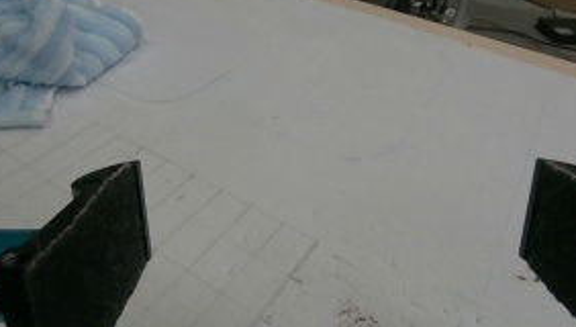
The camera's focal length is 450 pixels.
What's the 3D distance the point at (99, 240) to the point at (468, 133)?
approx. 25.4cm
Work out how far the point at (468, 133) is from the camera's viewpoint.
approx. 28.3cm
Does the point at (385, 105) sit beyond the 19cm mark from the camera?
yes
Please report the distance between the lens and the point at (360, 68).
approx. 33.8cm
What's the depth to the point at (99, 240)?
approx. 8.0cm
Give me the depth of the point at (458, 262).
approx. 20.6cm
